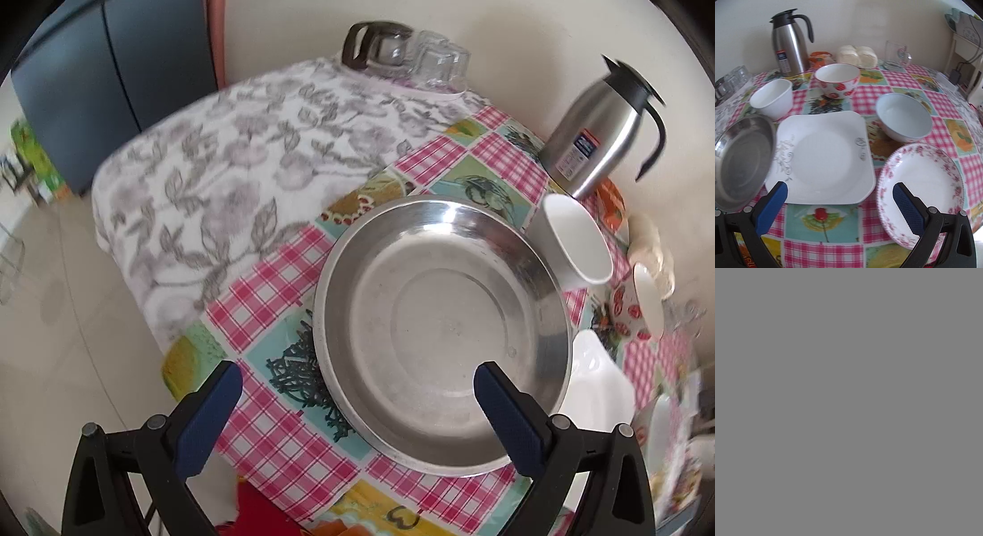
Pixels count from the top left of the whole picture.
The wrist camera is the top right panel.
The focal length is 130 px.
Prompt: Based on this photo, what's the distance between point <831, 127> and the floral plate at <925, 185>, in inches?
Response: 8.2 in

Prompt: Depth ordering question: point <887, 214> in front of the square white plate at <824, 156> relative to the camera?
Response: Yes

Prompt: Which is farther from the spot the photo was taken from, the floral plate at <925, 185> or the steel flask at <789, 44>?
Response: The steel flask

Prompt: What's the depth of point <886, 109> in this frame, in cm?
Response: 24.7 cm

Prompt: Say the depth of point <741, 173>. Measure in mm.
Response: 189 mm

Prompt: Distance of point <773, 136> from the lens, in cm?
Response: 20.7 cm

